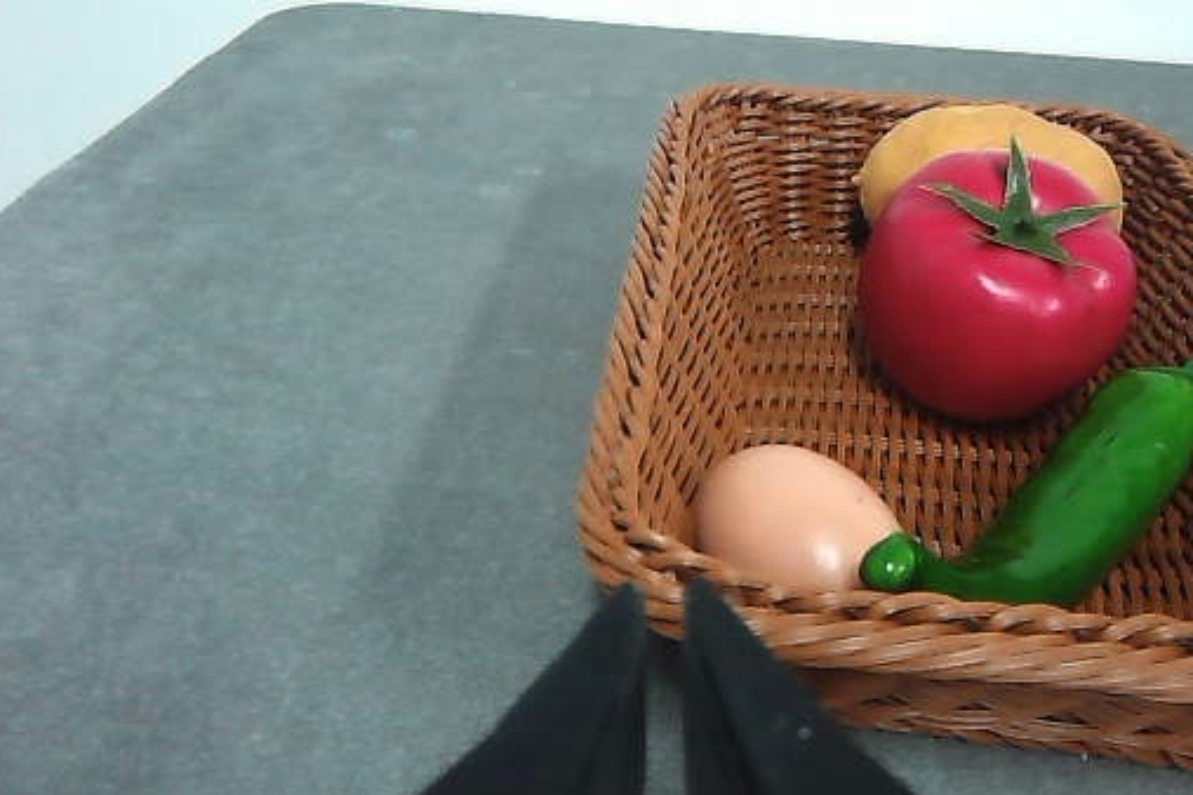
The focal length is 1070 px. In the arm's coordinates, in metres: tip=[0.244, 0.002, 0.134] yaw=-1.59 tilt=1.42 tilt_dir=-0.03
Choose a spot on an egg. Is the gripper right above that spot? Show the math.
Egg: at (784, 513)
Going straight down, the gripper lands: below the picture
Offset right in the picture ≈ 0.030 m
Offset up in the picture ≈ 0.105 m
Picture right, in the arm's axes = (cos(yaw), sin(yaw)) = (cos(-1.59), sin(-1.59)) = (-0.019, -1.000)
Picture up, in the arm's axes = (-sin(yaw), cos(yaw)) = (1.000, -0.019)
Move = offset right × picture right + offset up × picture up = 0.030 × (-0.019, -1.000) + 0.105 × (1.000, -0.019) = (0.104, -0.032) m
Target = tip + move = (0.244, 0.002) + (0.104, -0.032) = (0.348, -0.030) m
Length of the move = √(0.104² + (-0.032)²) = 0.109 m
Lined up (within 0.02 m)? 0.109 ≥ 0.02, so no
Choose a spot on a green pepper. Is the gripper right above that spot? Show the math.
Green pepper: at (1109, 473)
Going straight down, the gripper lands: below the picture
Offset right in the picture ≈ 0.116 m
Offset up in the picture ≈ 0.133 m
Picture right, in the arm's axes = (cos(yaw), sin(yaw)) = (cos(-1.59), sin(-1.59)) = (-0.019, -1.000)
Picture up, in the arm's axes = (-sin(yaw), cos(yaw)) = (1.000, -0.019)
Move = offset right × picture right + offset up × picture up = 0.116 × (-0.019, -1.000) + 0.133 × (1.000, -0.019) = (0.131, -0.119) m
Target = tip + move = (0.244, 0.002) + (0.131, -0.119) = (0.375, -0.117) m
Length of the move = √(0.131² + (-0.119)²) = 0.177 m
Lined up (within 0.02 m)? 0.177 ≥ 0.02, so no
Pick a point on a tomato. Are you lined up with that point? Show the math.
Tomato: at (994, 290)
Going straight down, the gripper lands: below the picture
Offset right in the picture ≈ 0.092 m
Offset up in the picture ≈ 0.174 m
Picture right, in the arm's axes = (cos(yaw), sin(yaw)) = (cos(-1.59), sin(-1.59)) = (-0.019, -1.000)
Picture up, in the arm's axes = (-sin(yaw), cos(yaw)) = (1.000, -0.019)
Move = offset right × picture right + offset up × picture up = 0.092 × (-0.019, -1.000) + 0.174 × (1.000, -0.019) = (0.172, -0.095) m
Target = tip + move = (0.244, 0.002) + (0.172, -0.095) = (0.416, -0.093) m
Length of the move = √(0.172² + (-0.095)²) = 0.196 m
Lined up (within 0.02 m)? 0.196 ≥ 0.02, so no
